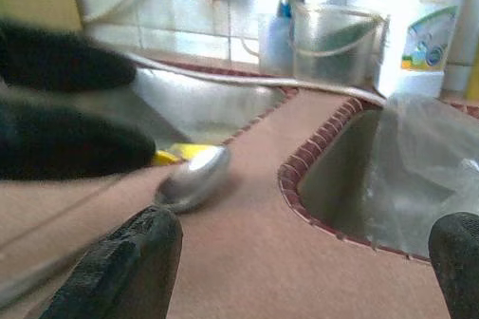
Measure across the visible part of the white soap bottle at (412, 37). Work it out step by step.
Real size ≈ 7.5 cm
Edges: (386, 35), (450, 42)
Size in the image = √((450 − 386)² + (42 − 35)²) = 64 px
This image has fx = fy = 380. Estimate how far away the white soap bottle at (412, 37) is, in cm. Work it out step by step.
Depth = focal length × real size / size in the image = 380 × 7.5 / 64 = 44.5 cm
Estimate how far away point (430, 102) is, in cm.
46.8
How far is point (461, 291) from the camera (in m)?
0.085
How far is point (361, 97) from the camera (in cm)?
48.6
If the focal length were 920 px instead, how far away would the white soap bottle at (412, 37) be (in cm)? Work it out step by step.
Depth = focal length × real size / size in the image = 920 × 7.5 / 64 = 107.8 cm
